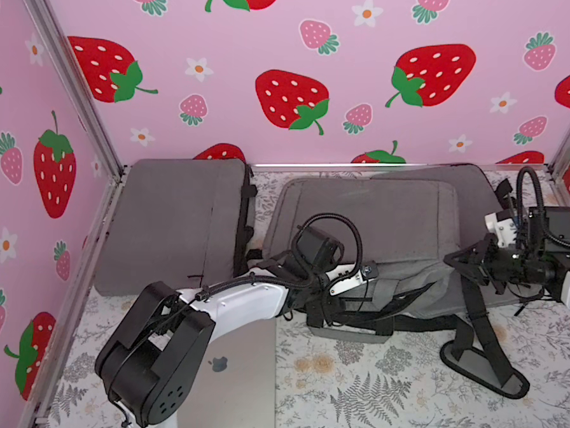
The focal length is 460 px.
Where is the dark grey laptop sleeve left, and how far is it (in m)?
(165, 207), 1.201 m
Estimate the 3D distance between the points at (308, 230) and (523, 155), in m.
0.763
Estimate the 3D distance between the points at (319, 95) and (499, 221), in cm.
51.4
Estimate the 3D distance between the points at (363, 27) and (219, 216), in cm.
53.7
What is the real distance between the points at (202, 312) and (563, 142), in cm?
108.2
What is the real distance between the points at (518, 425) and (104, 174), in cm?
112.1
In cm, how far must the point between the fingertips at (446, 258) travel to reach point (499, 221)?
11.8
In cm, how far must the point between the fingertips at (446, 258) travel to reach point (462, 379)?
23.2
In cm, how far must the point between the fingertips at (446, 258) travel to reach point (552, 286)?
23.5
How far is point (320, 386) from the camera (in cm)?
88.0
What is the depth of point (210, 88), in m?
1.086
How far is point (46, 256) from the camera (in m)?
0.983
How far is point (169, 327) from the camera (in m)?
0.542
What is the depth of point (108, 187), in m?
1.258
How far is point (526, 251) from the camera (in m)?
0.767
